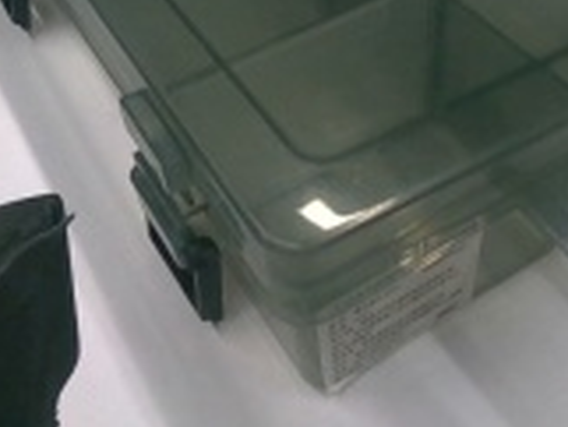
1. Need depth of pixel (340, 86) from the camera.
around 14.4 centimetres
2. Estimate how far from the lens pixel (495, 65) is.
around 14.8 centimetres
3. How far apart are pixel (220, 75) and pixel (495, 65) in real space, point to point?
around 5.4 centimetres
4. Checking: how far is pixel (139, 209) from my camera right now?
around 18.6 centimetres
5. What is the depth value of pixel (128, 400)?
around 15.6 centimetres
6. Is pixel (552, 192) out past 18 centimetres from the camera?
no
